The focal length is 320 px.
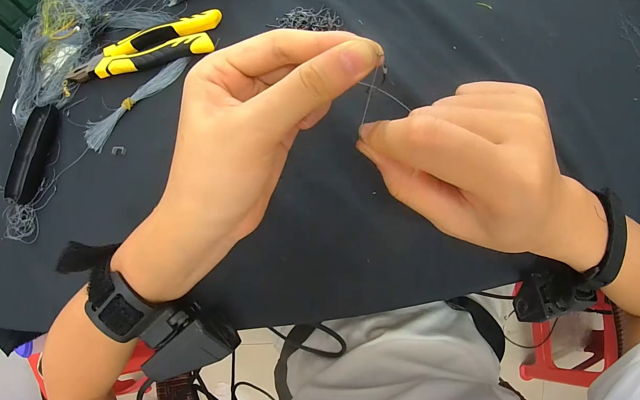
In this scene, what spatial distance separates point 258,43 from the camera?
12.4cm

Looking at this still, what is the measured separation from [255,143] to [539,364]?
1.060 m

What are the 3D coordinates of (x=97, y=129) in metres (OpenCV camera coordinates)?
(-0.206, -0.071, 0.241)

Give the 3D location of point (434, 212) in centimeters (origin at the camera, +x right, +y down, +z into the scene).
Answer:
(5.0, 0.5, 13.4)

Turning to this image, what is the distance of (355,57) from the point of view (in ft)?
0.368

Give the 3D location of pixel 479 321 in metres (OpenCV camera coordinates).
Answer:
(0.204, 0.148, 0.344)

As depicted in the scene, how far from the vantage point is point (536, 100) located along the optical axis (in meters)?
0.108

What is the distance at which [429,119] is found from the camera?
3.71 inches

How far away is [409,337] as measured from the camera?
30.8 cm

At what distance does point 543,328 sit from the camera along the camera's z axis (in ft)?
2.314

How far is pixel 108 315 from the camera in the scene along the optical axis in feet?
0.429

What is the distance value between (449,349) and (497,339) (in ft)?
0.328

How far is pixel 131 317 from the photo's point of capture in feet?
0.449

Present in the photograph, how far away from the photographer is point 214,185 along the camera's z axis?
0.118 m
